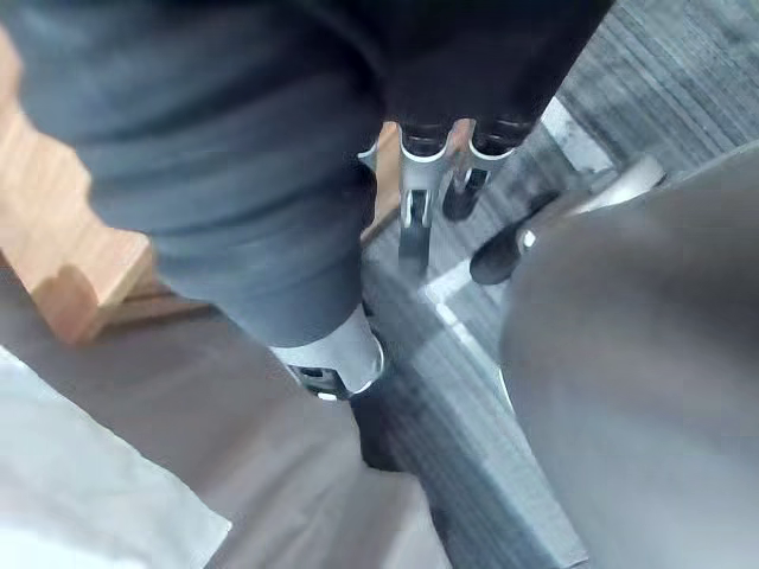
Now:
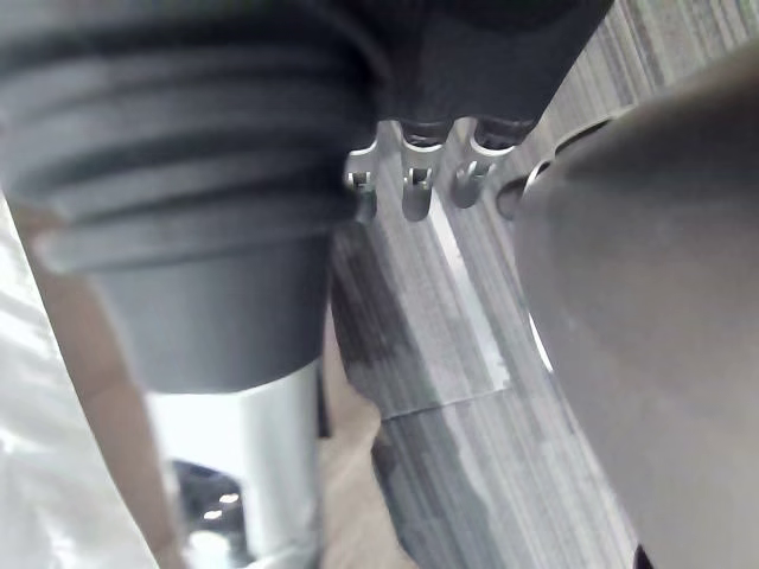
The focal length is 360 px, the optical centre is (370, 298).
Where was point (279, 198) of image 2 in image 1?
on the gripper
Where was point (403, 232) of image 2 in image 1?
[464, 392]
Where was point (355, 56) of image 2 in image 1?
on the gripper
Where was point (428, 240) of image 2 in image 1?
[492, 395]
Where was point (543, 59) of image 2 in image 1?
on the gripper
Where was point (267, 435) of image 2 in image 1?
moved
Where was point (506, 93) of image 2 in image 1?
on the gripper
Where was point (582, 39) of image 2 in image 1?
on the gripper
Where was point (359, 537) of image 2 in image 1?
out of view
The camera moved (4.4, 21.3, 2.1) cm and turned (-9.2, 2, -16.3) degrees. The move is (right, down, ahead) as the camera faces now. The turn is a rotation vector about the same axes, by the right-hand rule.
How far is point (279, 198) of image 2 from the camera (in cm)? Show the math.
Same point in image 1: it moves with the camera, so can't triangulate
Depth ≈ 5.2 cm
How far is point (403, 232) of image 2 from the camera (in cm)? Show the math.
Same point in image 1: (464, 392)
Lens distortion: small
Without the rotation = (464, 392) rotated by (9.2, -2, 16.3) degrees = (427, 352)
Shift in y = 352 - 232 = 120 px
Pixels from centre = 352 - 298 = 54 px
Depth = (focal length * move down - pixels from centre * move ahead) / shift = (360 * 21.3 - 54 * 2.1) / 120 = (7668 - 113.4) / 120 = 7554.6 / 120 = 63.0 cm
